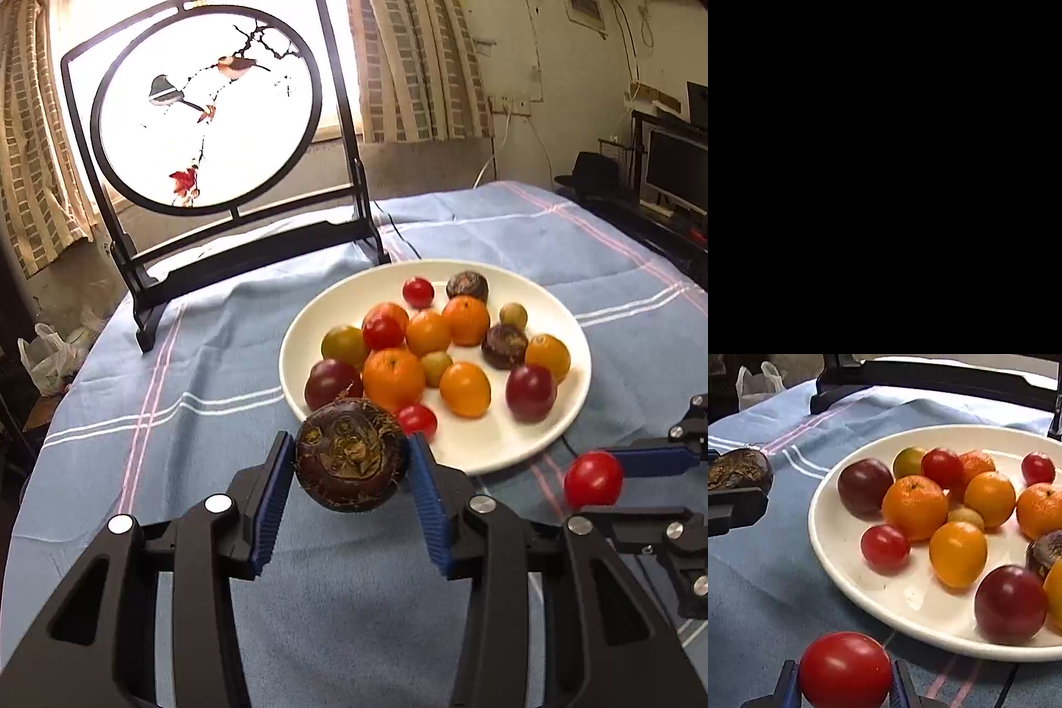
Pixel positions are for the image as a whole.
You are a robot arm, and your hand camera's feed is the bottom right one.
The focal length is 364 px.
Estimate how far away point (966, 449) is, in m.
0.312
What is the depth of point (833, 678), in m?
0.107
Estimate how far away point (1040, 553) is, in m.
0.195
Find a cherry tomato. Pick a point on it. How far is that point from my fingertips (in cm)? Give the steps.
Where the fingertips would meet: pixel (849, 679), depth ≈ 12.9 cm
Cherry tomato: pixel (844, 674), depth ≈ 10.6 cm
Forward = object depth - fingertip depth = 10.6 - 12.9 = -2.3 cm
Right of the fingertips ≈ -0.2 cm
Down from the fingertips ≈ -0.8 cm
Distance = √(forward² + right² + down²) = √((-2.3)² + (-0.2)² + (-0.8)²) = 2.4 cm
